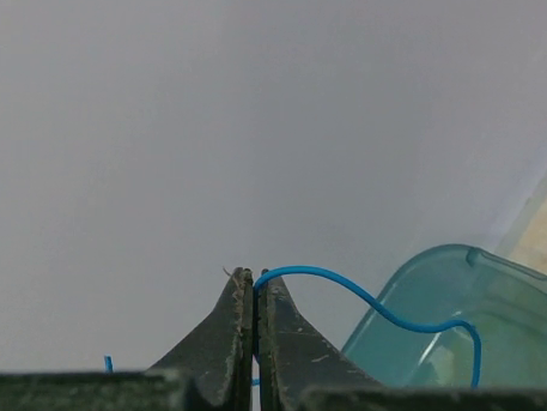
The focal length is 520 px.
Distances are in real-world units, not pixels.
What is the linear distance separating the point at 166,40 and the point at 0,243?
217 mm

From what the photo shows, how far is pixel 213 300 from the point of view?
1.633ft

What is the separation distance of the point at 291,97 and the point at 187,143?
107mm

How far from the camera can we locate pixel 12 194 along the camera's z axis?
0.41 m

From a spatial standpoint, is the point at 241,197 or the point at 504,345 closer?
the point at 241,197

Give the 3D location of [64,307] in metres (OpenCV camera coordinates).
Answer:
(-0.184, 0.089, 0.445)

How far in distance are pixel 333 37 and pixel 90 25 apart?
21.7cm

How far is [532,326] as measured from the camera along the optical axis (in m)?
0.52

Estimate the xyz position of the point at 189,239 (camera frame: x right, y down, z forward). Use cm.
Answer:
(-7.8, 3.1, 47.6)

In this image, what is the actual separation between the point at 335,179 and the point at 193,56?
0.18 m

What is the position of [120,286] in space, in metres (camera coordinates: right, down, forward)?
(-0.138, 0.073, 0.460)

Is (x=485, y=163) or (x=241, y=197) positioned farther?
(x=485, y=163)

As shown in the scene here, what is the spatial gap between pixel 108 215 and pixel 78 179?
0.130ft

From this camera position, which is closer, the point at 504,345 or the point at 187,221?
the point at 187,221

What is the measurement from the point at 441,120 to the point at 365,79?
0.340 ft

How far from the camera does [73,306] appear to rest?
1.470 feet

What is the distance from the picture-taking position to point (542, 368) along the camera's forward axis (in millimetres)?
493

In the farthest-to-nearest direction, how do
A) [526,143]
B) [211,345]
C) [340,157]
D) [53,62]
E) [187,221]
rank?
[526,143], [340,157], [187,221], [53,62], [211,345]

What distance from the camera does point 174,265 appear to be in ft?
1.56

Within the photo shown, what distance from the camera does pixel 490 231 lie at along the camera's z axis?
61.2cm

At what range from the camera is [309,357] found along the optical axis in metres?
0.09

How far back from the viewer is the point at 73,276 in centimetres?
44.3

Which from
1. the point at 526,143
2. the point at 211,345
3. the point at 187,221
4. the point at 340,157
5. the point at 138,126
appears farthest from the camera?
the point at 526,143
